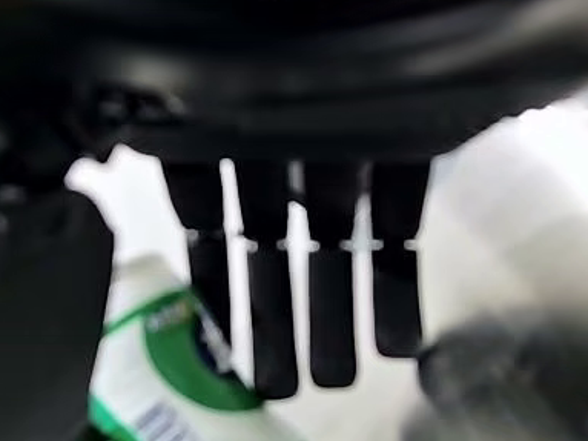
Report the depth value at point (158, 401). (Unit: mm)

approximately 107 mm

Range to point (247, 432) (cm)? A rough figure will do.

approximately 11 cm

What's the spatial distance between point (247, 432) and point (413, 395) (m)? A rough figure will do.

approximately 0.10 m

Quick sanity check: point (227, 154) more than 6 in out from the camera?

no

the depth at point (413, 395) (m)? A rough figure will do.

approximately 0.19 m

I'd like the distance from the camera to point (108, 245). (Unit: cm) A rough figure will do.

approximately 8 cm

